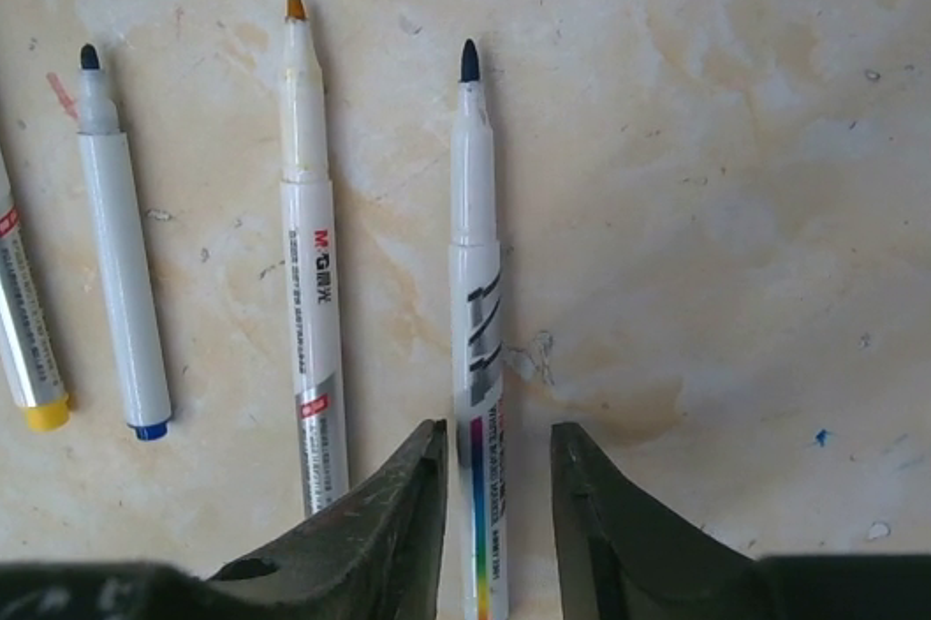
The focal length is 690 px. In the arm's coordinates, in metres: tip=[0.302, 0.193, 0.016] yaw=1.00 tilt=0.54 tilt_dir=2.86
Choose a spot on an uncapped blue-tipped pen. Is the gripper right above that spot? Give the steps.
Uncapped blue-tipped pen: at (476, 259)
Where the gripper would land: (503, 428)
Gap right in the picture ≈ -0.005 m
Gap up in the picture ≈ 0.037 m
Picture right, in the arm's axes = (cos(yaw), sin(yaw)) = (cos(1.00), sin(1.00)) = (0.540, 0.841)
Picture up, in the arm's axes = (-sin(yaw), cos(yaw)) = (-0.841, 0.540)
Move = gap right × picture right + gap up × picture up = -0.005 × (0.540, 0.841) + 0.037 × (-0.841, 0.540) = (-0.034, 0.016) m
Target = tip + move = (0.302, 0.193) + (-0.034, 0.016) = (0.268, 0.209) m
Length of the move = √((-0.034)² + 0.016²) = 0.038 m
Lined up (within 0.02 m)? 0.038 ≥ 0.02, so no
